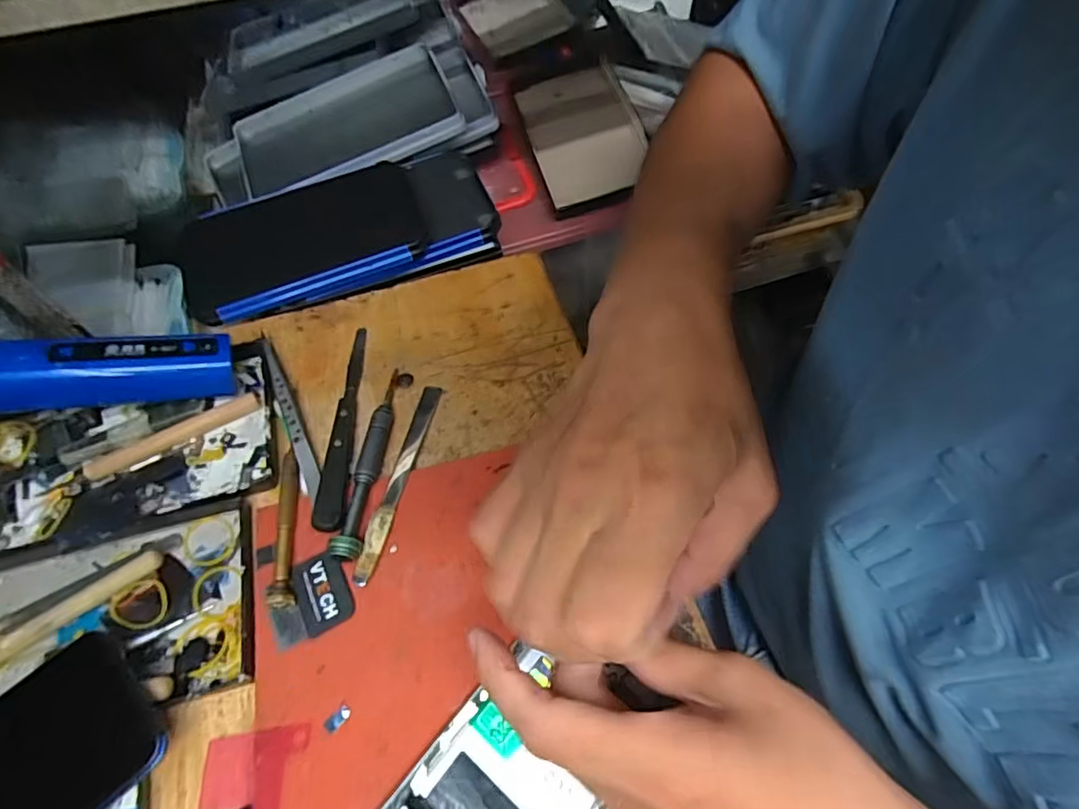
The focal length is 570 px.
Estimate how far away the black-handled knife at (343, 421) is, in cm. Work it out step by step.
Edges: (365, 328), (324, 533)
True span across the view: about 12.7 cm
Span in pixels = sqrt((365 - 324)^2 + (533 - 328)^2) = 209 px
Distance from the camera = focal length * true span / span in pixels = 570 * 12.7 / 209 = 34.6 cm
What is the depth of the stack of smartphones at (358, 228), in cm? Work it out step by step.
Edges: (184, 283), (487, 195)
True span across the view: about 23.9 cm
Span in pixels = sqrt((487 - 184)^2 + (283 - 195)^2) = 316 px
Distance from the camera = focal length * true span / span in pixels = 570 * 23.9 / 316 = 43.1 cm
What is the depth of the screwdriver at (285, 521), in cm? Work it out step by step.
Edges: (286, 452), (280, 609)
True span across the view: about 8.7 cm
Span in pixels = sqrt((286 - 280)^2 + (609 - 452)^2) = 157 px
Distance from the camera = focal length * true span / span in pixels = 570 * 8.7 / 157 = 31.6 cm
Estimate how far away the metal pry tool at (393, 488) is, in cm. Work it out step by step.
Edges: (433, 386), (357, 585)
True span across the view: about 12.4 cm
Span in pixels = sqrt((433 - 357)^2 + (585 - 386)^2) = 213 px
Distance from the camera = focal length * true span / span in pixels = 570 * 12.4 / 213 = 33.2 cm
